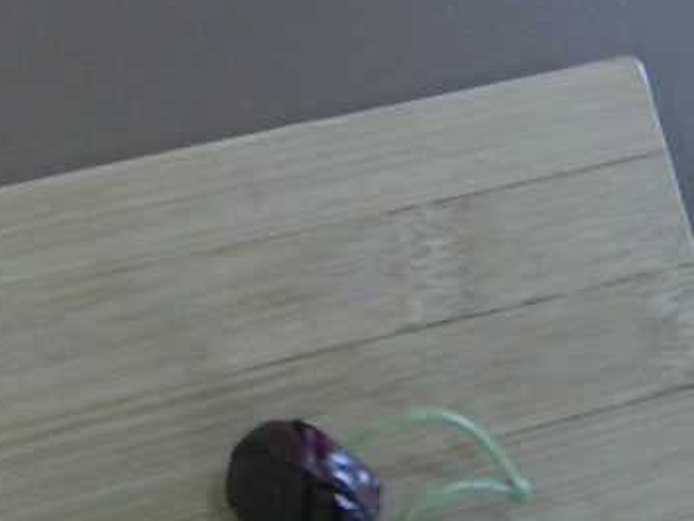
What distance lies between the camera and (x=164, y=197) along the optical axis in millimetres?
174

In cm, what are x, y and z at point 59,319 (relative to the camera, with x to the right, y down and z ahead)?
(-5.4, 1.1, 16.8)

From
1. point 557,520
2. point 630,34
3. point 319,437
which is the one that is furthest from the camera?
point 630,34

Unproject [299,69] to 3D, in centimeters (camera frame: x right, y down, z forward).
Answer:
(-1.0, -4.0, 19.3)

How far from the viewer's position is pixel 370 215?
0.180 meters

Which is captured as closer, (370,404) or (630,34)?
(370,404)

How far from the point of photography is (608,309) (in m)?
0.185

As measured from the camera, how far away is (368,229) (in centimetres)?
17.9

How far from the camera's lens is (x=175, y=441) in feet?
0.554

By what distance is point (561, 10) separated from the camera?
0.206m

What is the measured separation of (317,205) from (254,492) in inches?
2.19

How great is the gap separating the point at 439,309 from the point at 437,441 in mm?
25

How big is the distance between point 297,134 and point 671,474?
9.8cm

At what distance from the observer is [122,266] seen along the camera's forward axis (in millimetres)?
171

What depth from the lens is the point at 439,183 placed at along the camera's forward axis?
0.600ft

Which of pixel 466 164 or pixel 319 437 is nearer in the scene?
pixel 319 437

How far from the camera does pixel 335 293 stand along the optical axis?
0.580 feet

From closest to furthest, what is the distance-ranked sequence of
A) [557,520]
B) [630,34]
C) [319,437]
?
[319,437] < [557,520] < [630,34]

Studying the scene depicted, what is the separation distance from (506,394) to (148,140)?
8.7 centimetres

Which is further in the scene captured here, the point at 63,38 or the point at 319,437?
the point at 63,38

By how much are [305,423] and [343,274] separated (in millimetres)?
32

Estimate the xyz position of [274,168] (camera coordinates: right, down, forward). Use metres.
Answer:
(-0.014, -0.018, 0.178)

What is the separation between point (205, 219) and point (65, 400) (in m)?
0.043
